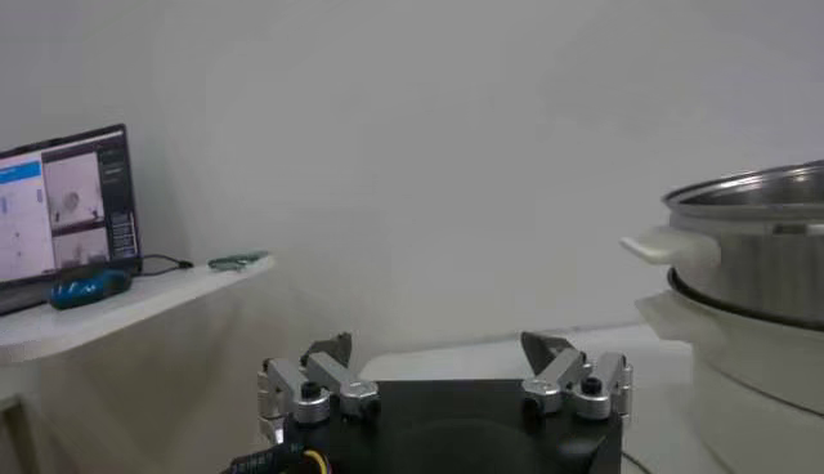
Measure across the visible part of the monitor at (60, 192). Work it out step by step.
Actual size ≈ 22.6 cm
Edges: (54, 139), (70, 268)
Size in pixels = √((70 - 54)² + (268 - 139)²) = 130 px
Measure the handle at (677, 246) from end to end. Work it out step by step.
Actual size ≈ 7.7 cm
Edges: (621, 240), (720, 252)
Size in pixels = √((720 - 621)² + (252 - 240)²) = 100 px
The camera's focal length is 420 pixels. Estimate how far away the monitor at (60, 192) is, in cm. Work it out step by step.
Distance from the camera = focal length · actual size / size in pixels = 420 · 22.6 / 130 = 73.0 cm
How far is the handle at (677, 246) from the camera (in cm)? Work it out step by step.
Distance from the camera = focal length · actual size / size in pixels = 420 · 7.7 / 100 = 32.3 cm
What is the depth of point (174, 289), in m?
0.450
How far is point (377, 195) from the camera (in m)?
0.707
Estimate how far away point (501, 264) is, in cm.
68.3
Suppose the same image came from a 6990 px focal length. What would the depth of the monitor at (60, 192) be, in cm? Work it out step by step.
Distance from the camera = focal length · actual size / size in pixels = 6990 · 22.6 / 130 = 1215.2 cm
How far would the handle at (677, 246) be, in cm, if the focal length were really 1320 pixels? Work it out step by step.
Distance from the camera = focal length · actual size / size in pixels = 1320 · 7.7 / 100 = 101.6 cm
